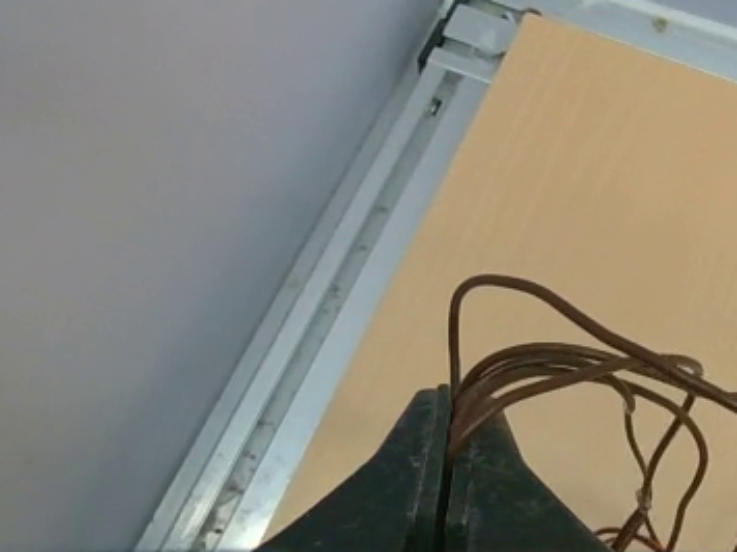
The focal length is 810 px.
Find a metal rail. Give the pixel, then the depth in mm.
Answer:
[343,299], 346 mm

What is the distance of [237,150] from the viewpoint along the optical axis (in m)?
0.304

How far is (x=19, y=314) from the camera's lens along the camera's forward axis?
230 mm

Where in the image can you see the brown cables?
(621, 368)

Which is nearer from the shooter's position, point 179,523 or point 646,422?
point 646,422

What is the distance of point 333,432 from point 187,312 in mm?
70

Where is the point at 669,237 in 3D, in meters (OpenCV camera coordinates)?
(0.125, -0.016, 0.326)

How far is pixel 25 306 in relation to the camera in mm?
231

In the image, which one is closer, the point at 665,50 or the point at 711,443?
the point at 711,443

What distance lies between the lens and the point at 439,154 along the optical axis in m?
0.366

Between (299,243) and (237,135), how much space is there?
0.081m

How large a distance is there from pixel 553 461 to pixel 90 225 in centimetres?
17.5

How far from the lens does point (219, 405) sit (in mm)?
347

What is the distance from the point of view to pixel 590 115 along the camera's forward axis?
355 millimetres

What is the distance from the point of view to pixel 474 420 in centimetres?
12.3

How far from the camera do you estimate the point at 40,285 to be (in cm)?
23.4

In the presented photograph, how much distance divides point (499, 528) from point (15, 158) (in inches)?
6.62

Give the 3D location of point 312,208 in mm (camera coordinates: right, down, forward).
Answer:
(-24, -30, 374)

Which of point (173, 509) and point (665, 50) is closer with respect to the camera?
point (173, 509)
